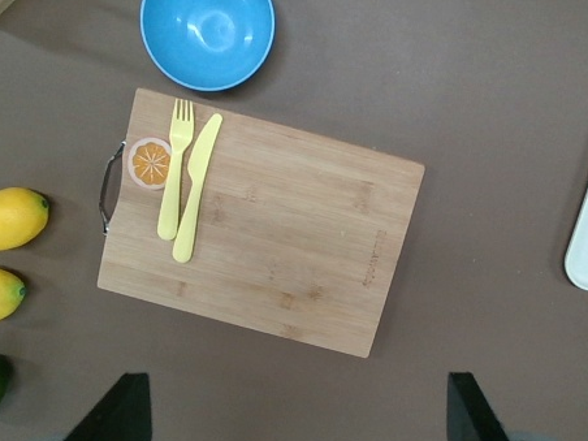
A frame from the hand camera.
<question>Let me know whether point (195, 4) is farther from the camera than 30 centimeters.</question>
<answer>Yes</answer>
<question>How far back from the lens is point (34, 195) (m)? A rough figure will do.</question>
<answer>Depth: 0.58 meters.</answer>
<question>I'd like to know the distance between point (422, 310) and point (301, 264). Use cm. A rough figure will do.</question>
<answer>It's about 15 centimeters.</answer>
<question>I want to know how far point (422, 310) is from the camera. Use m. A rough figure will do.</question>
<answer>Roughly 0.59 meters.</answer>
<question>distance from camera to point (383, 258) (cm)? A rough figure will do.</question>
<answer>It's about 57 centimeters away.</answer>
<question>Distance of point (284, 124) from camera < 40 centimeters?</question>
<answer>No</answer>
